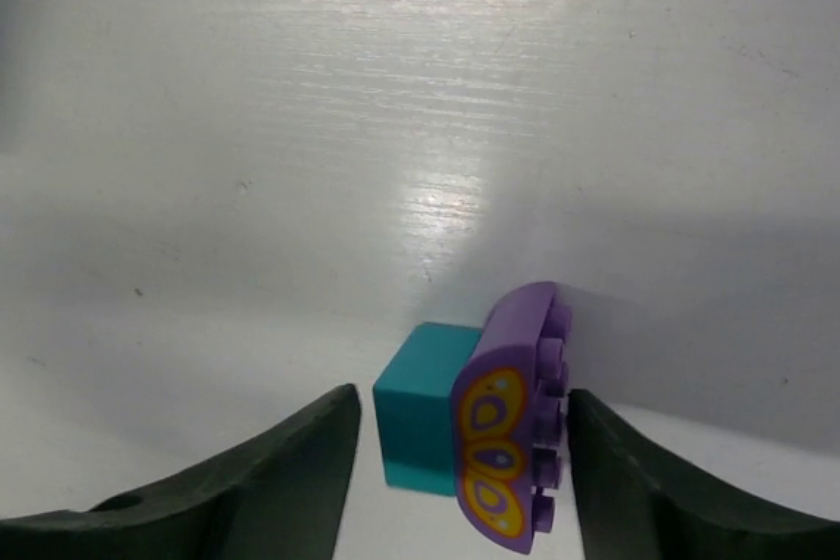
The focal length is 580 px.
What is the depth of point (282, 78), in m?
0.136
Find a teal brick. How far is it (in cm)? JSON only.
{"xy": [413, 387], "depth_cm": 13.0}
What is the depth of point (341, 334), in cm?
16.9
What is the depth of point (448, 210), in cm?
14.0
